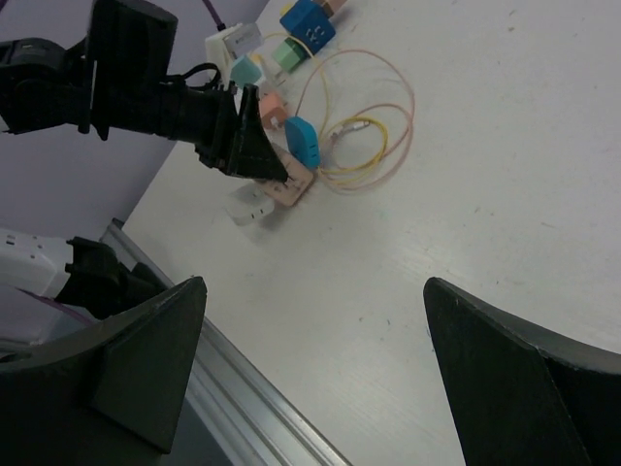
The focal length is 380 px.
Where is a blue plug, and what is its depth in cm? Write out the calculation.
Pixel: (303, 141)
Opposite edges: (297, 116), (307, 167)
Size in pixels = √((307 - 297)² + (167 - 116)²) = 52 px
Actual size ≈ 6.3 cm
Depth = focal length × actual size / size in pixels = 380 × 6.3 / 52 = 46.0 cm
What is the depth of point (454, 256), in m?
0.368
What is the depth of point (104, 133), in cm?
37.5
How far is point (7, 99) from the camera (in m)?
0.319
